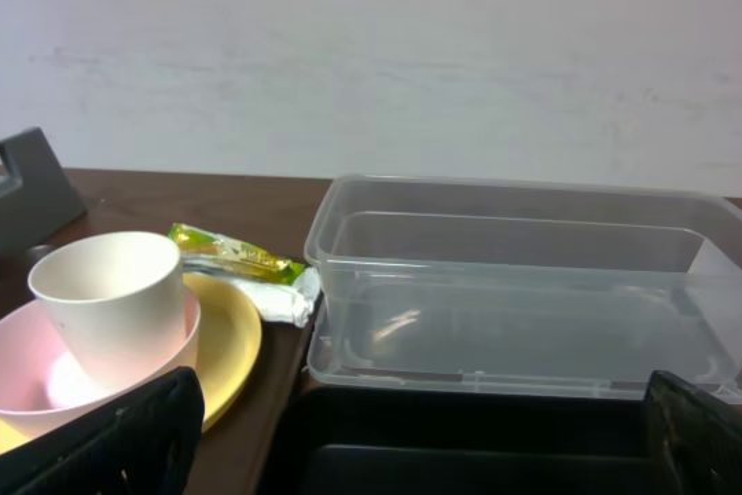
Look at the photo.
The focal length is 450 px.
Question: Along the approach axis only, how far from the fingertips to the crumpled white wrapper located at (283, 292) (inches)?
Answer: 8.9 in.

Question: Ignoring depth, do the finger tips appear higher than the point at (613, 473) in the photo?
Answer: Yes.

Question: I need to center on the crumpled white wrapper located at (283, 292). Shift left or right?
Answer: Left.

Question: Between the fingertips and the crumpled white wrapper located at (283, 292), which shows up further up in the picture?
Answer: The crumpled white wrapper located at (283, 292).

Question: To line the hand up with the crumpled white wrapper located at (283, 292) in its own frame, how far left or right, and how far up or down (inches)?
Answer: Left by 4.1 in and down by 4.1 in.

